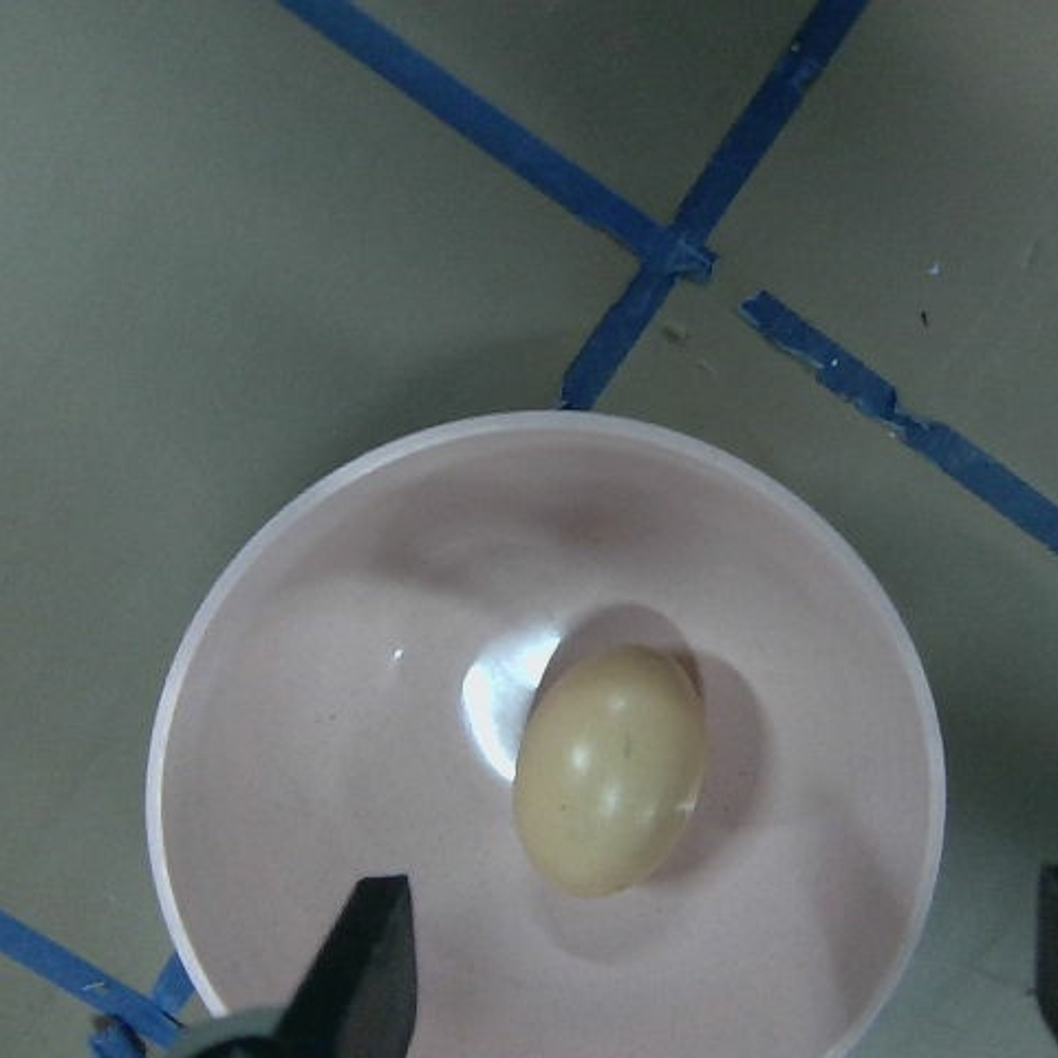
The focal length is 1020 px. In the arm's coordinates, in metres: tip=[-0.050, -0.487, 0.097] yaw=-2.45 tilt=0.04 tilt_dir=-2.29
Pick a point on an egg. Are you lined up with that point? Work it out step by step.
Egg: pixel (611, 765)
Spot straight below the gripper: (686, 771)
Error right in the picture: about -0.016 m
Error up in the picture: about 0.003 m
Picture right, in the arm's axes = (cos(yaw), sin(yaw)) = (cos(-2.45), sin(-2.45)) = (-0.770, -0.638)
Picture up, in the arm's axes = (-sin(yaw), cos(yaw)) = (0.638, -0.770)
Move = error right * picture right + error up * picture up = -0.016 * (-0.770, -0.638) + 0.003 * (0.638, -0.770) = (0.014, 0.008) m
New position = tip + move = (-0.050, -0.487) + (0.014, 0.008) = (-0.036, -0.479) m
Distance to move = sqrt(0.014^2 + 0.008^2) = 0.016 m
Lined up (within 0.02 m)? 0.016 < 0.02, so yes
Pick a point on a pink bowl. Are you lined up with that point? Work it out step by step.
Pink bowl: pixel (360, 666)
Spot straight below the gripper: (686, 771)
Error right in the picture: about -0.074 m
Error up in the picture: about 0.019 m
Picture right, in the arm's axes = (cos(yaw), sin(yaw)) = (cos(-2.45), sin(-2.45)) = (-0.770, -0.638)
Picture up, in the arm's axes = (-sin(yaw), cos(yaw)) = (0.638, -0.770)
Move = error right * picture right + error up * picture up = -0.074 * (-0.770, -0.638) + 0.019 * (0.638, -0.770) = (0.069, 0.033) m
New position = tip + move = (-0.050, -0.487) + (0.069, 0.033) = (0.019, -0.454) m
Distance to move = sqrt(0.069^2 + 0.033^2) = 0.076 m
Lined up (within 0.02 m)? 0.076 >= 0.02, so no
